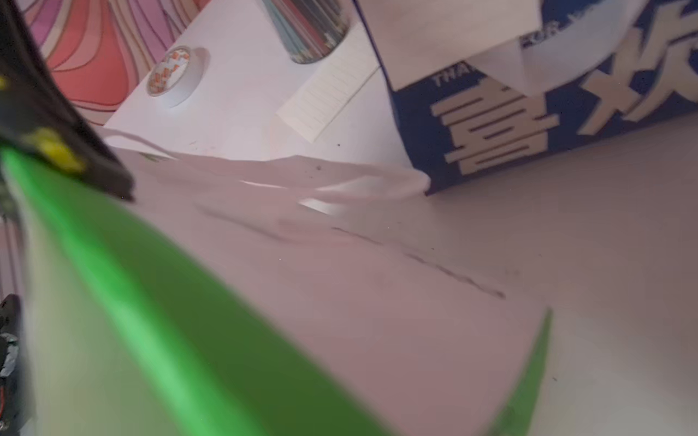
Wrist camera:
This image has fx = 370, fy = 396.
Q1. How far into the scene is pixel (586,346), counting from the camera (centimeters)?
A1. I'd estimate 24.1 centimeters.

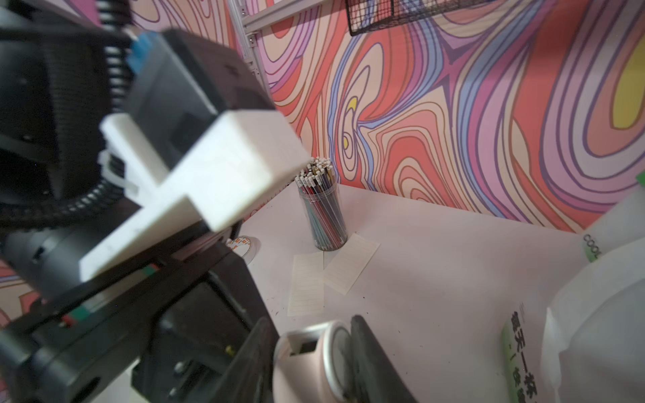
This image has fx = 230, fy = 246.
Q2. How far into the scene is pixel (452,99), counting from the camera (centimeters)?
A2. I'd estimate 45.0 centimeters.

